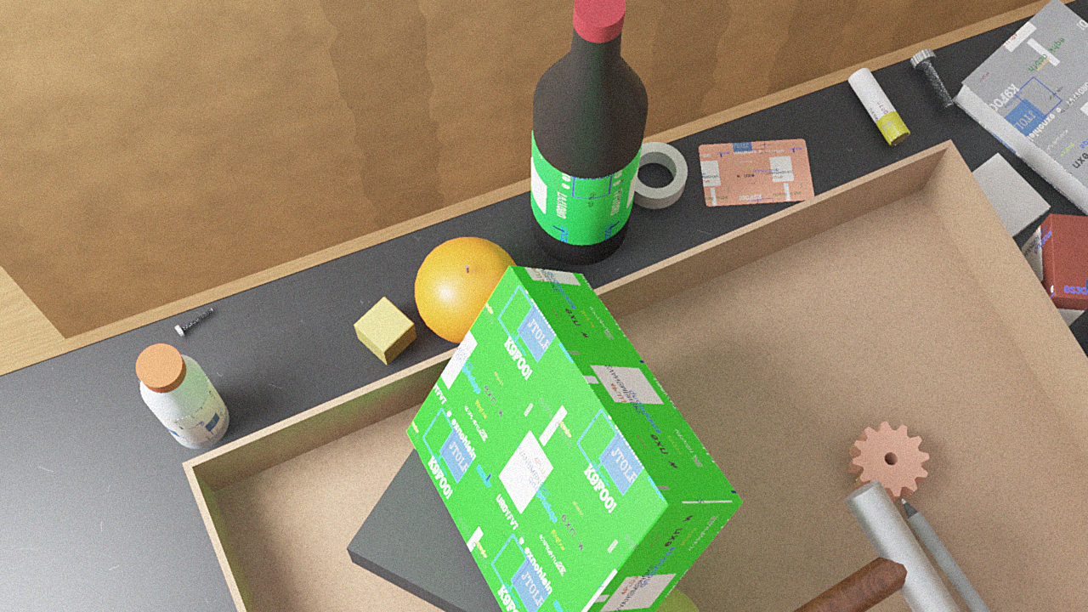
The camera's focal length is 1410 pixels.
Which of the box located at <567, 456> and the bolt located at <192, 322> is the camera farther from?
The bolt

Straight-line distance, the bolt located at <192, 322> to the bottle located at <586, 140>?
Approximately 350 mm

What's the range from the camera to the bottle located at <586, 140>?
Approximately 909 mm

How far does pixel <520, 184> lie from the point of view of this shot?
Approximately 1790 mm

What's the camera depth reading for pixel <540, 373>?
Approximately 886 mm

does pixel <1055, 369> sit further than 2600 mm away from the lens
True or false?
False

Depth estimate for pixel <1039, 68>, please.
Approximately 1127 mm

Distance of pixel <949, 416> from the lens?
Approximately 1048 mm

